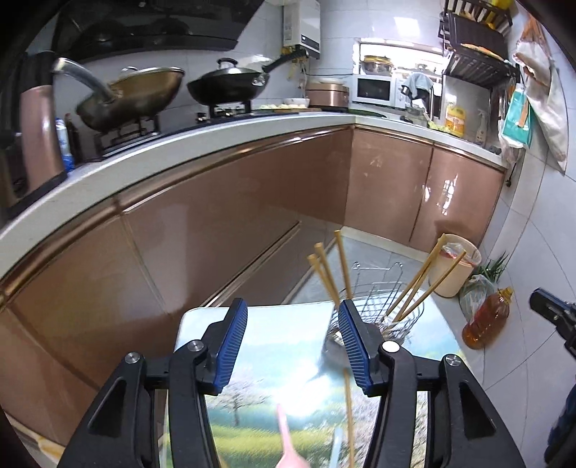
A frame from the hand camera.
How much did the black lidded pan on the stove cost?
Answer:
The photo can't show what the pan cost, so I can't tell.
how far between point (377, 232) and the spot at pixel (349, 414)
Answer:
Around 119.9 centimeters.
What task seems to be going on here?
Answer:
It looks like the grippers are handling or sorting utensils and chopsticks at a table in a kitchen, though the exact step isn't clear.
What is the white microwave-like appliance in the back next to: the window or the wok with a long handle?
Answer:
The window
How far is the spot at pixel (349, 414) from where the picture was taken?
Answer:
Looks like 27.6 centimeters.
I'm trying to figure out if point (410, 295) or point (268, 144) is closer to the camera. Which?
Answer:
Point (410, 295) is nearer the lens.
